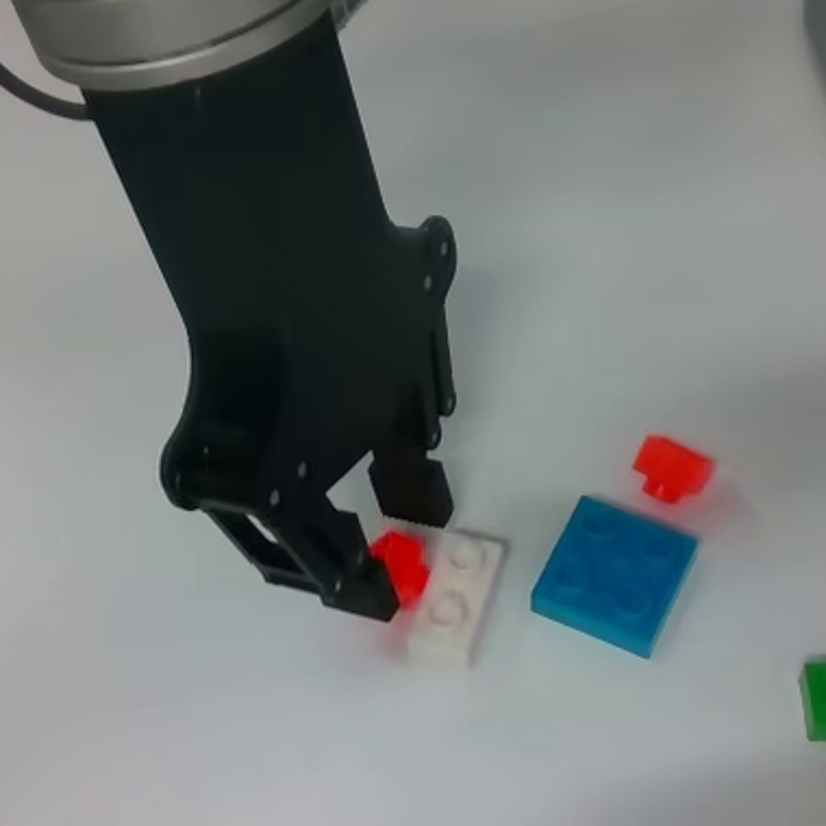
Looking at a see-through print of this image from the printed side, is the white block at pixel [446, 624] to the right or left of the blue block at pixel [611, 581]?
Left

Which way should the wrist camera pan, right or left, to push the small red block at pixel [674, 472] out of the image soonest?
Left

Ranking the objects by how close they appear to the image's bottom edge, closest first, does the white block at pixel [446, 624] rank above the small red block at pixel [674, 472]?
Yes

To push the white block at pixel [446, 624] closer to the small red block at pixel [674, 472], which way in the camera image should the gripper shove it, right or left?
Right

